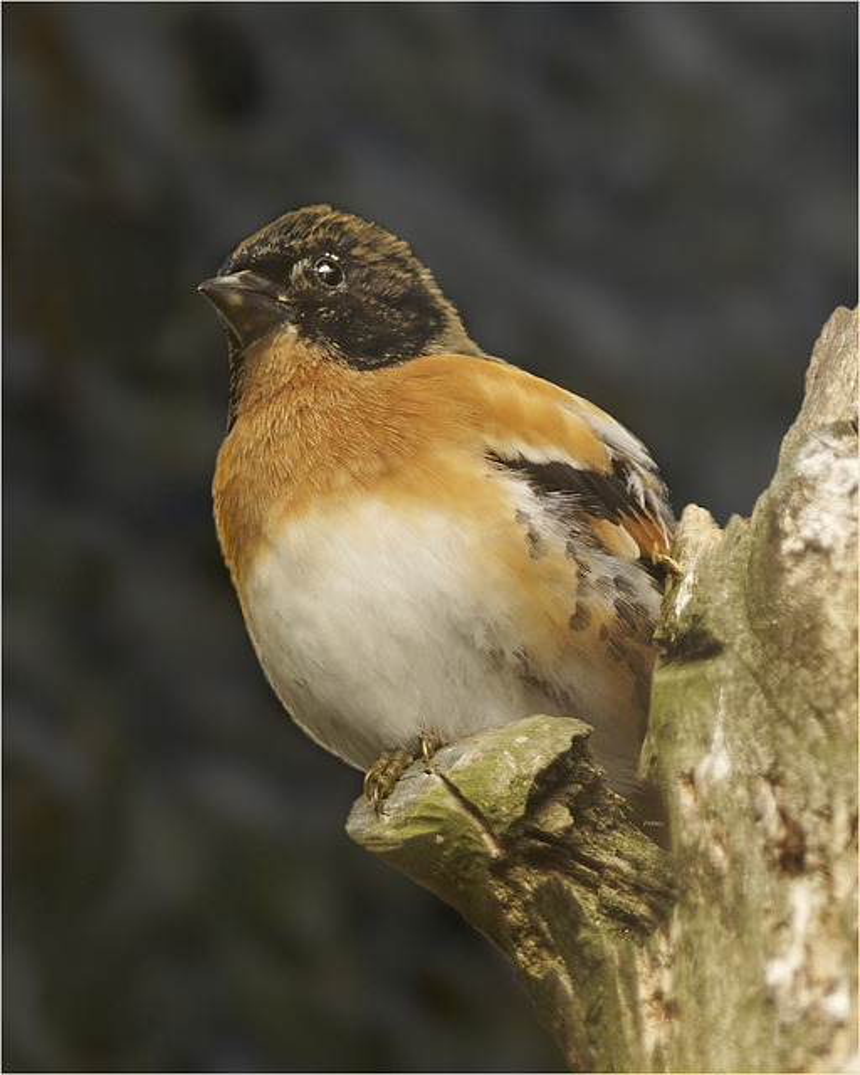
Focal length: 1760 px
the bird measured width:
6.4 cm
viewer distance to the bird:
26.8 cm
